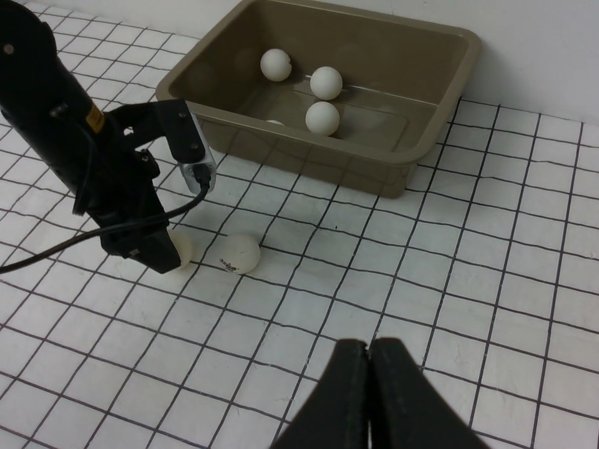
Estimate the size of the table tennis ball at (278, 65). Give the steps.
Real size ≈ 3.9 cm
Edges: (260, 65), (291, 65)
Size in pixels = 291 − 260 = 31 px
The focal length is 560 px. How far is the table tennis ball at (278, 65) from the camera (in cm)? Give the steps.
Distance from the camera = focal length × real size / size in pixels = 560 × 3.9 / 31 = 70.5 cm
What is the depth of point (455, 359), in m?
0.482
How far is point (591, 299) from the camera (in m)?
0.512
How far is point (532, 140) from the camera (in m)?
0.650
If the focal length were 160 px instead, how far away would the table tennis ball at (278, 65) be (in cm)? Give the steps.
Distance from the camera = focal length × real size / size in pixels = 160 × 3.9 / 31 = 20.1 cm
